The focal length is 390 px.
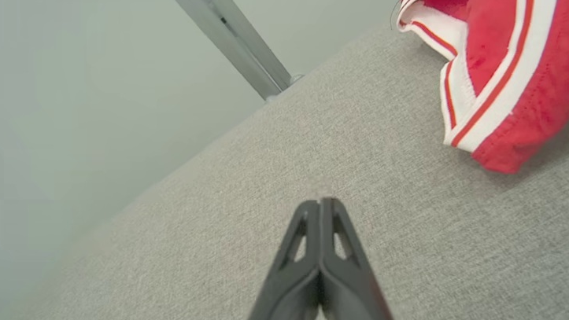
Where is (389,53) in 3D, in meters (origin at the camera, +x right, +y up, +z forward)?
(0.086, 0.087, 0.317)

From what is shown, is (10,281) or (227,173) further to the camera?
(10,281)

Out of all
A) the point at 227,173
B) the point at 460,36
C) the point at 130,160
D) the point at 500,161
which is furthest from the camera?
the point at 130,160

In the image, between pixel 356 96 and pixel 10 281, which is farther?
pixel 10 281

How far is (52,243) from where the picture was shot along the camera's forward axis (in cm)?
84.9

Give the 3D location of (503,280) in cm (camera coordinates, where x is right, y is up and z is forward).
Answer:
(8.9, -4.9, 14.9)

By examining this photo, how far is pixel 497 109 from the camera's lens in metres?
0.17

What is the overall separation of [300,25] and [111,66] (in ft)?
1.08

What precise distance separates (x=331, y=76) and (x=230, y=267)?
0.20 metres

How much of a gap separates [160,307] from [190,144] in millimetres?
520

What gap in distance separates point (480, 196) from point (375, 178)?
0.06m

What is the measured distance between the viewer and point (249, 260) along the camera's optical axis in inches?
9.76

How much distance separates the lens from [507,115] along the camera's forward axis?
165 millimetres

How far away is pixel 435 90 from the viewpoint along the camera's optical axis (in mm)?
248

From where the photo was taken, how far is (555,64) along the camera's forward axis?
5.97 inches

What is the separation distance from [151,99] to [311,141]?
1.647ft

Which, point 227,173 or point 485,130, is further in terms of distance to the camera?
point 227,173

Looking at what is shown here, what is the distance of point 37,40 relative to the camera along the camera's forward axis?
2.100ft

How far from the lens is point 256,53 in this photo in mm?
690

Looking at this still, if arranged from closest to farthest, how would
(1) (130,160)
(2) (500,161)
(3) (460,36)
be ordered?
(2) (500,161) < (3) (460,36) < (1) (130,160)

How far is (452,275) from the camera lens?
0.532 ft

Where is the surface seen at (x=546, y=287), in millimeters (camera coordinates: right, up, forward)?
(99, -48, 138)

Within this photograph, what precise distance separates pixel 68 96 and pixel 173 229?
477 millimetres
